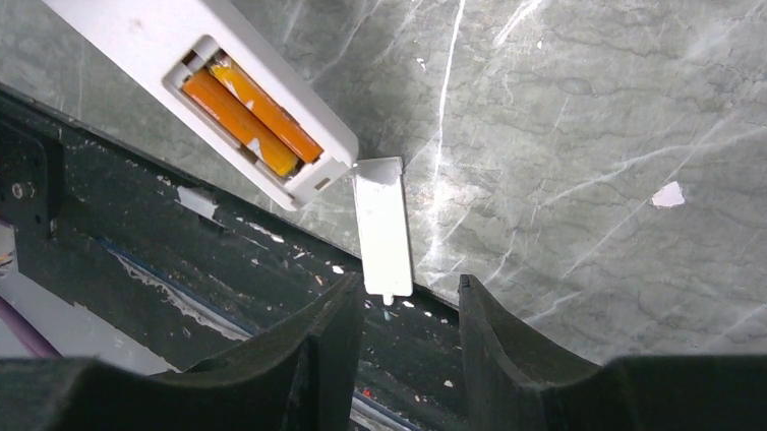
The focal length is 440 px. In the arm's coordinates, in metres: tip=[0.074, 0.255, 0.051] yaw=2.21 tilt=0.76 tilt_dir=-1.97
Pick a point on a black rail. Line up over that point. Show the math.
Black rail: pixel (139, 239)
Spot straight below the gripper: (456, 249)
Gap right in the picture ≈ -0.204 m
Gap up in the picture ≈ -0.018 m (measured parallel to the ground, though from here the point appears above the landing spot)
Picture right, in the arm's axes = (cos(yaw), sin(yaw)) = (cos(2.21), sin(2.21)) = (-0.597, 0.803)
Picture up, in the arm's axes = (-sin(yaw), cos(yaw)) = (-0.803, -0.597)
Move = gap right · picture right + gap up · picture up = -0.204 · (-0.597, 0.803) + (-0.018) · (-0.803, -0.597) = (0.136, -0.153) m
New position = tip + move = (0.074, 0.255) + (0.136, -0.153) = (0.210, 0.102) m
Distance to move = √(0.136² + (-0.153)²) = 0.205 m
Lined up before moving (within 0.02 m)? 0.205 ≥ 0.02, so no
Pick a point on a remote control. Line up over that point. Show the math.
Remote control: pixel (123, 24)
Spot straight below the gripper: (456, 249)
Gap right in the picture ≈ -0.073 m
Gap up in the picture ≈ 0.080 m
Picture right, in the arm's axes = (cos(yaw), sin(yaw)) = (cos(2.21), sin(2.21)) = (-0.597, 0.803)
Picture up, in the arm's axes = (-sin(yaw), cos(yaw)) = (-0.803, -0.597)
Move = gap right · picture right + gap up · picture up = -0.073 · (-0.597, 0.803) + 0.080 · (-0.803, -0.597) = (-0.021, -0.106) m
New position = tip + move = (0.074, 0.255) + (-0.021, -0.106) = (0.053, 0.149) m
Distance to move = √((-0.021)² + (-0.106)²) = 0.108 m
Lined up before moving (within 0.02 m)? 0.108 ≥ 0.02, so no
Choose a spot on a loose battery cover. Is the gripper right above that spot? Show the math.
Loose battery cover: pixel (384, 228)
Spot straight below the gripper: (456, 249)
Gap right in the picture ≈ -0.034 m
Gap up in the picture ≈ 0.006 m
Picture right, in the arm's axes = (cos(yaw), sin(yaw)) = (cos(2.21), sin(2.21)) = (-0.597, 0.803)
Picture up, in the arm's axes = (-sin(yaw), cos(yaw)) = (-0.803, -0.597)
Move = gap right · picture right + gap up · picture up = -0.034 · (-0.597, 0.803) + 0.006 · (-0.803, -0.597) = (0.015, -0.031) m
New position = tip + move = (0.074, 0.255) + (0.015, -0.031) = (0.089, 0.224) m
Distance to move = √(0.015² + (-0.031)²) = 0.034 m
Lined up (within 0.02 m)? 0.034 ≥ 0.02, so no
